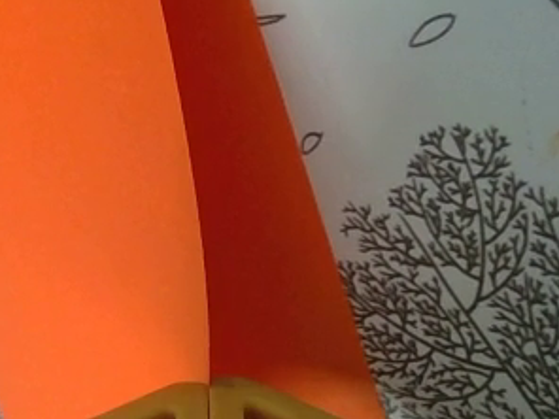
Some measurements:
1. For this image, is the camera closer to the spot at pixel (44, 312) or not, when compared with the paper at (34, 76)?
no
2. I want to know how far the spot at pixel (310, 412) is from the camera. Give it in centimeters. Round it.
approx. 8 centimeters
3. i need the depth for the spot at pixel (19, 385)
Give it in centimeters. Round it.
approx. 16 centimeters
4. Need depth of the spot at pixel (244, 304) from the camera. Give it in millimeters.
approx. 102 millimeters
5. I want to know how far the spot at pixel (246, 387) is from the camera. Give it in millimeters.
approx. 90 millimeters
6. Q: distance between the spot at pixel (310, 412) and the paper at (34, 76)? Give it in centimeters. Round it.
approx. 7 centimeters
